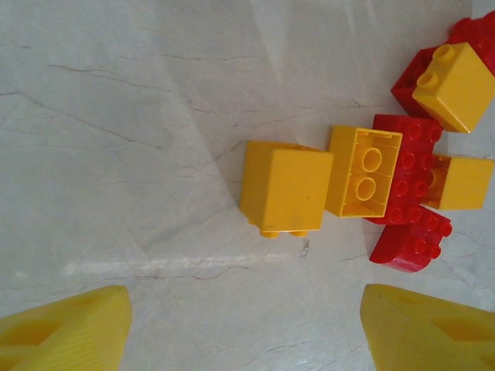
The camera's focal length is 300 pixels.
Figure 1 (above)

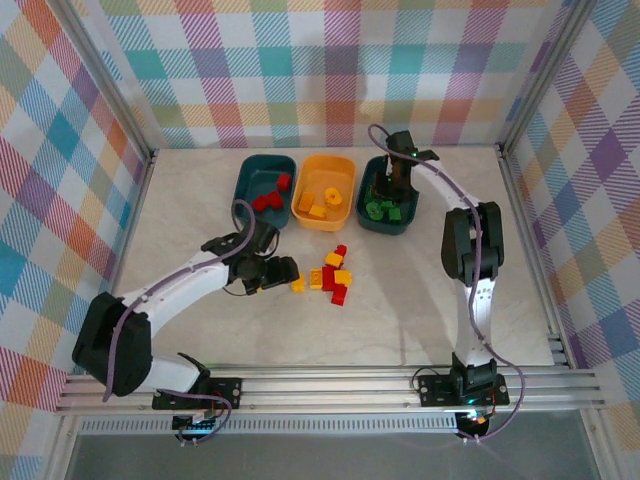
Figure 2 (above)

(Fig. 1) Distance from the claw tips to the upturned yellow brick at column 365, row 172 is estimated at 11 cm.
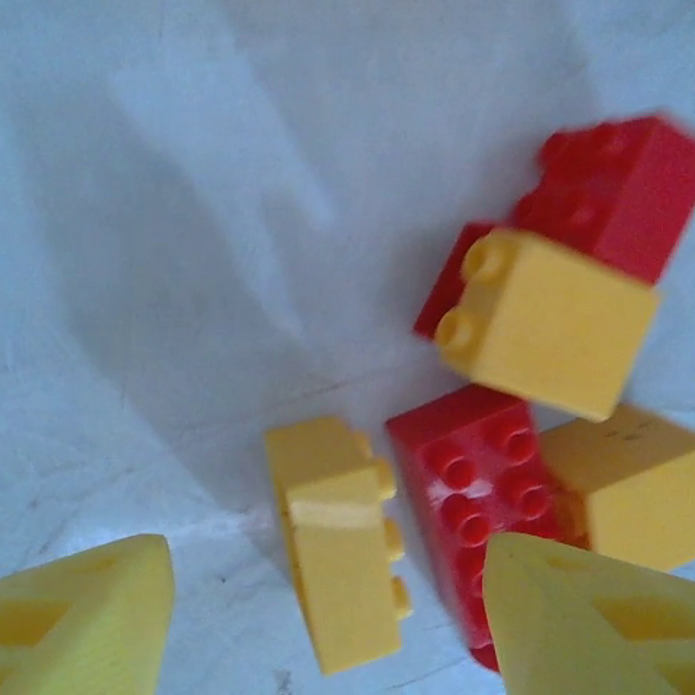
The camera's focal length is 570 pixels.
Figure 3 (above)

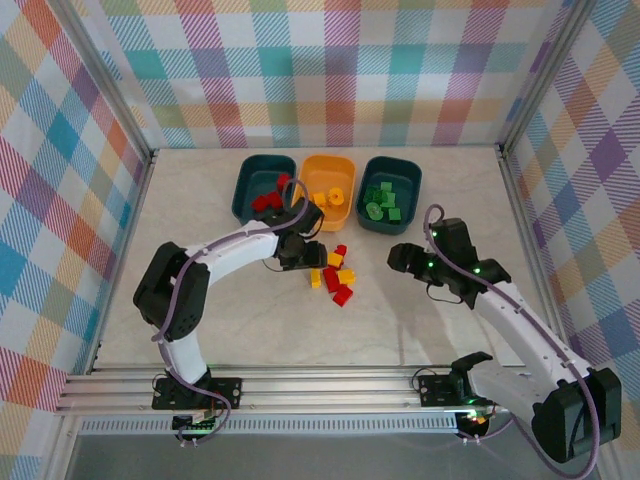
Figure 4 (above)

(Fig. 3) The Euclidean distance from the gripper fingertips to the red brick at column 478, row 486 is 6 cm.
